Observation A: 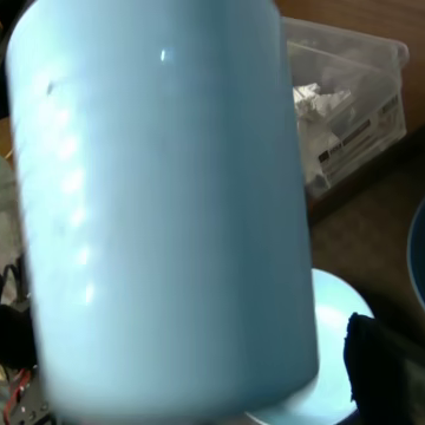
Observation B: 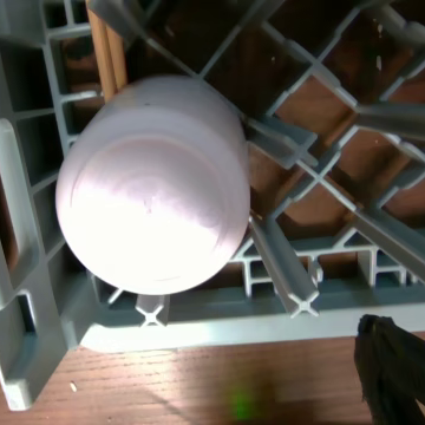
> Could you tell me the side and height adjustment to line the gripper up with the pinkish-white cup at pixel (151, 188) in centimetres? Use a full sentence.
For a straight-on approach to the pinkish-white cup at pixel (151, 188), shift the end effector 0.2 cm left and 3.3 cm up.
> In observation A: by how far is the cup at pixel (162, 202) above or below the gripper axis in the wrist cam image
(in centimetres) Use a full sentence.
In the tool frame, the up-or-down offset from the tool line to the cup at pixel (162, 202) is 4.6 cm up.
